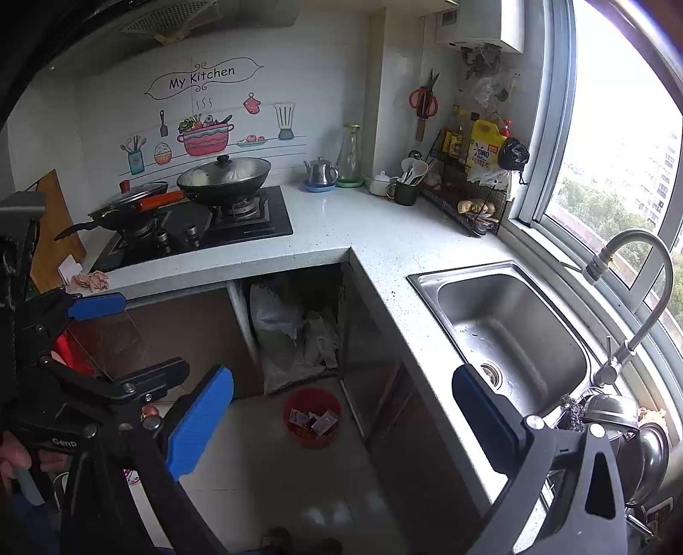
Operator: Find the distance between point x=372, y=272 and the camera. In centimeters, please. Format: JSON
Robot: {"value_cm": 56.7}
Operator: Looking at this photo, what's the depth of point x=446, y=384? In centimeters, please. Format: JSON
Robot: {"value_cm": 36.5}
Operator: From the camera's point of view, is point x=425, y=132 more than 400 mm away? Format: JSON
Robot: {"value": true}
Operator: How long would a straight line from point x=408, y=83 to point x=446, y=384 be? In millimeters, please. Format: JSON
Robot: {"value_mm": 979}
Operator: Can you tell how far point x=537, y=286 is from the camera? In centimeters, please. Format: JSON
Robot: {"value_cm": 57.3}
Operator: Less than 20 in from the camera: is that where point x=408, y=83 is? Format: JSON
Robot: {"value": false}
